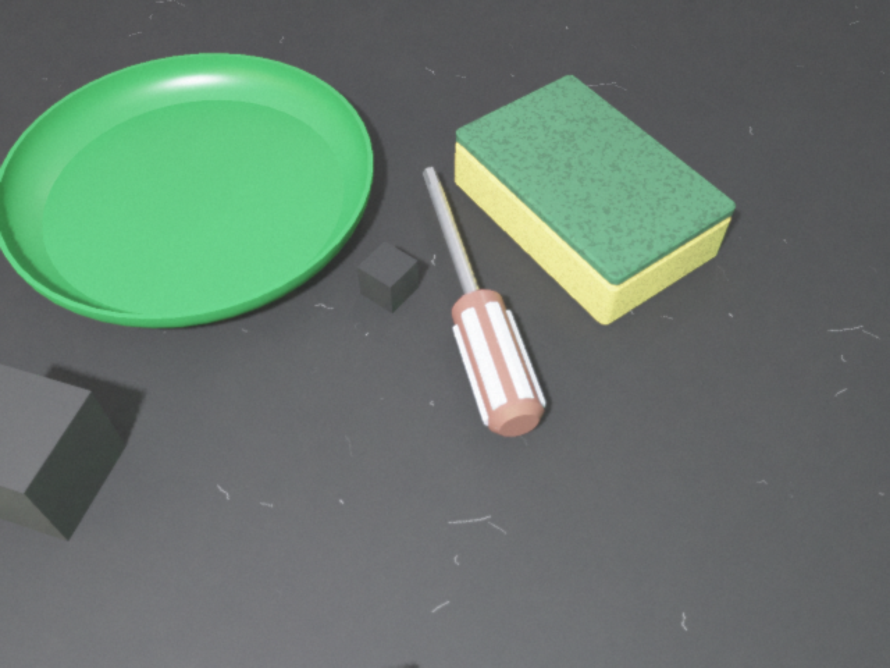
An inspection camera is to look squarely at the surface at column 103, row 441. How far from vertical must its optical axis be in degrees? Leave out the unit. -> 90
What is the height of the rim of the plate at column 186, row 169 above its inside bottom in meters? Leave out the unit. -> 0.016
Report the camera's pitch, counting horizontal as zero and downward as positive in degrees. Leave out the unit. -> 54
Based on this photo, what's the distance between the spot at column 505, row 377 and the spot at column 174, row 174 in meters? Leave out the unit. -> 0.186
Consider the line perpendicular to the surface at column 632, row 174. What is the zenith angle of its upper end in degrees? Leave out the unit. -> 0
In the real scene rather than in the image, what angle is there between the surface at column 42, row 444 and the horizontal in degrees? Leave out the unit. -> 0
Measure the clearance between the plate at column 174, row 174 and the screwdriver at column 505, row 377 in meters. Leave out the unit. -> 0.022
